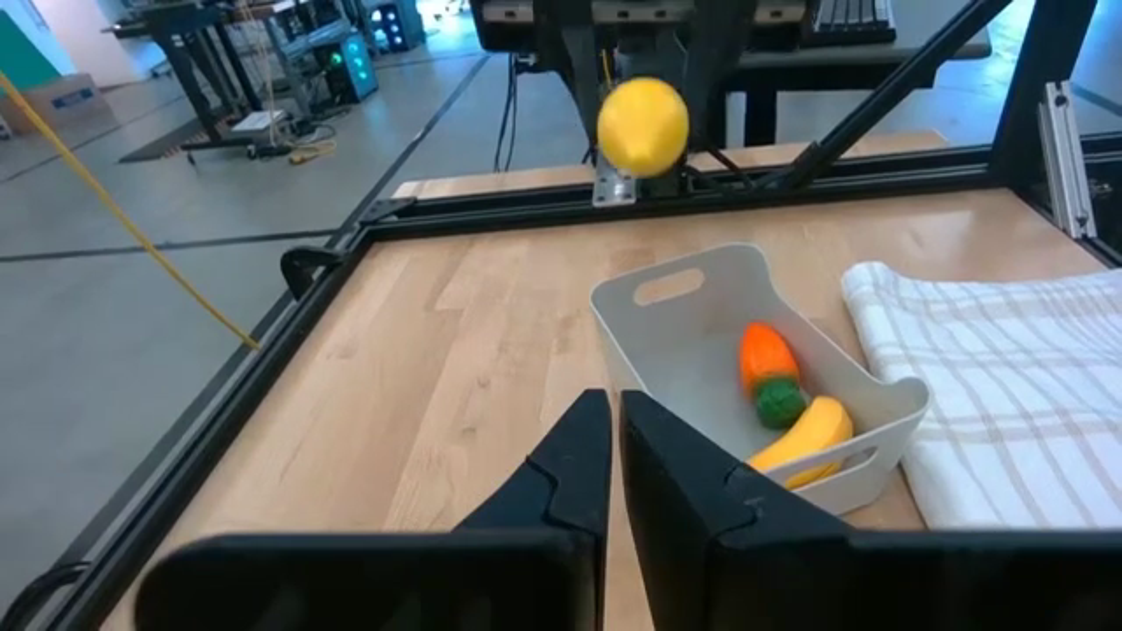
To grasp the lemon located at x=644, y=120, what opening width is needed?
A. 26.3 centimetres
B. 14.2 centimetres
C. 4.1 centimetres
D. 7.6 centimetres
C. 4.1 centimetres
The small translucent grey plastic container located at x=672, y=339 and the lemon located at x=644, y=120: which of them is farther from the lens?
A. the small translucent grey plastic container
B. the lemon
A. the small translucent grey plastic container
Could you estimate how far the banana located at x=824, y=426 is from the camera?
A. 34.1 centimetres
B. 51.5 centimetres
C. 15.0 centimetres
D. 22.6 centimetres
A. 34.1 centimetres
